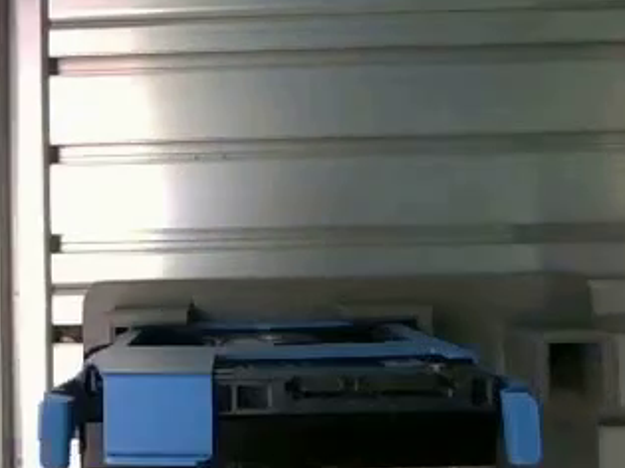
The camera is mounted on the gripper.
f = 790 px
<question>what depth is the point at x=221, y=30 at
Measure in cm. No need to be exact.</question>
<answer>roughly 35 cm</answer>
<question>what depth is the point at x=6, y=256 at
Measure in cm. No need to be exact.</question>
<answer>roughly 34 cm</answer>
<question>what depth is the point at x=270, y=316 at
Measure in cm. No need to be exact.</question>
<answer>roughly 35 cm</answer>
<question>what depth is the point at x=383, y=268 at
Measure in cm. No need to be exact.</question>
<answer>roughly 35 cm</answer>
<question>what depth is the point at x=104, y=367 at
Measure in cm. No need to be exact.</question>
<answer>roughly 19 cm</answer>
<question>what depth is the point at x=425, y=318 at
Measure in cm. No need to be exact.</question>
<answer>roughly 31 cm</answer>
